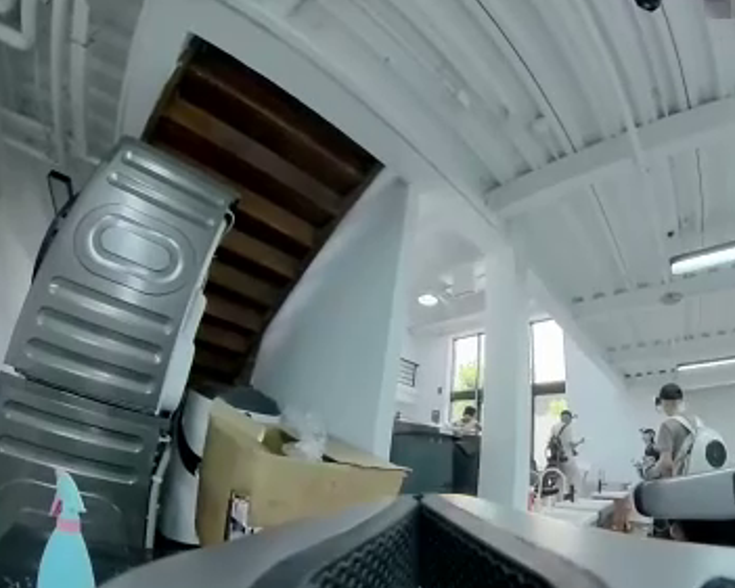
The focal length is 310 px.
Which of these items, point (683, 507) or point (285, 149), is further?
point (285, 149)

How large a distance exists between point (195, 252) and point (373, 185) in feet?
4.26

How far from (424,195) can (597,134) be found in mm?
1103

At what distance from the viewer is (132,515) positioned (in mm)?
677

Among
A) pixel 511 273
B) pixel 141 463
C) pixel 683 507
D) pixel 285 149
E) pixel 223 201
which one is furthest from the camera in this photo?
pixel 511 273

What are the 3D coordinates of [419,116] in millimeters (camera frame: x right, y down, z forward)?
(264, -986, 1649)

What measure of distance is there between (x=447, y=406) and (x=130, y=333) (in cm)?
358.4

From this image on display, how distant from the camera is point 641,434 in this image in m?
3.40

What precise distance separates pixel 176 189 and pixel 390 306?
1010 millimetres

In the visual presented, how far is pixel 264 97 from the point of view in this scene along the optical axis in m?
1.60

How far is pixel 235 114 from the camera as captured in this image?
161.1 centimetres

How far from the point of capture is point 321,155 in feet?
5.99

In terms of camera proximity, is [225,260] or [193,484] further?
[225,260]

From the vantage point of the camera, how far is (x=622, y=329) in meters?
3.23

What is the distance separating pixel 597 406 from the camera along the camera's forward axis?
160.29 inches

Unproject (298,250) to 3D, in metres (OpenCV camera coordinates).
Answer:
(-0.475, -0.307, 2.199)

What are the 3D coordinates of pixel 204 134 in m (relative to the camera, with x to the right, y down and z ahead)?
(-0.875, -0.863, 1.580)

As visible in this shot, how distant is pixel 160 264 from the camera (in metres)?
0.95

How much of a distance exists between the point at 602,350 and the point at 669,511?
15.489 feet

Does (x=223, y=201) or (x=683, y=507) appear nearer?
(x=683, y=507)

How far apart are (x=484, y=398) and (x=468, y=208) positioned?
1.21 m

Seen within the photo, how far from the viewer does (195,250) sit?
1.04 metres

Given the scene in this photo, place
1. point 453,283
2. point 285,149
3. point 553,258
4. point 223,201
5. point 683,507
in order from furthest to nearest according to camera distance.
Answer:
point 453,283 → point 553,258 → point 285,149 → point 223,201 → point 683,507
